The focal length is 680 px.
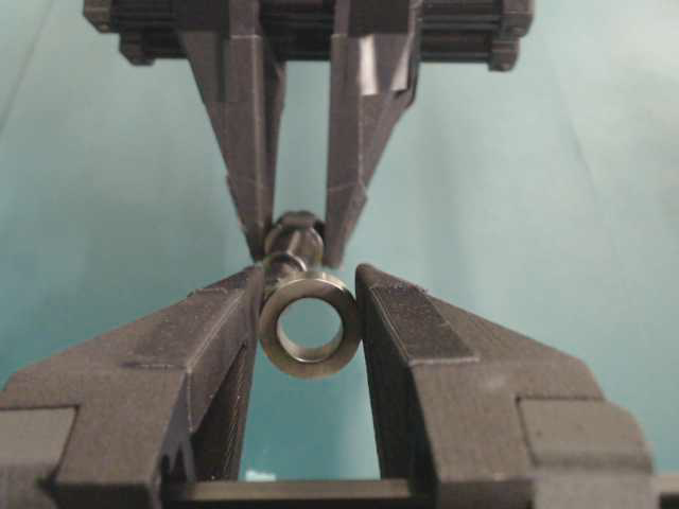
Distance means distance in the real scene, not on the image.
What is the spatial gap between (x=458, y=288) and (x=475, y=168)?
0.251ft

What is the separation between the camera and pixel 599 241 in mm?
340

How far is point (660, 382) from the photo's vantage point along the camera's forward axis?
11.66 inches

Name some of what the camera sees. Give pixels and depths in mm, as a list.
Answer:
- shaft (292, 242): 172 mm
- washer (310, 325): 298 mm

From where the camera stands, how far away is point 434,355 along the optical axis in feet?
0.289

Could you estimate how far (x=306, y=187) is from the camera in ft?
1.111

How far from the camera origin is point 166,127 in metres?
0.358

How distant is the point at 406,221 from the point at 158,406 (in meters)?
0.271

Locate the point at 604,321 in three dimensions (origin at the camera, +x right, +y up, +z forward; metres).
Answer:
(0.129, -0.033, 0.314)

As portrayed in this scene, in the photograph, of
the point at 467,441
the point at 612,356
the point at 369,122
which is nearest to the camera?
the point at 467,441

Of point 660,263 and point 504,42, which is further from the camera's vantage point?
point 660,263

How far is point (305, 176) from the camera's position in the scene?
1.125 feet

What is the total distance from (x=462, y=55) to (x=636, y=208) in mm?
190

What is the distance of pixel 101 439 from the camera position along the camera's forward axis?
72 millimetres

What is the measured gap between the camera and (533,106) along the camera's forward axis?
1.292 feet

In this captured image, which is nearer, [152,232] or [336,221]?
[336,221]

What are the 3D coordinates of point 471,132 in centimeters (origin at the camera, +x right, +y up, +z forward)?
(8.1, 6.6, 37.7)
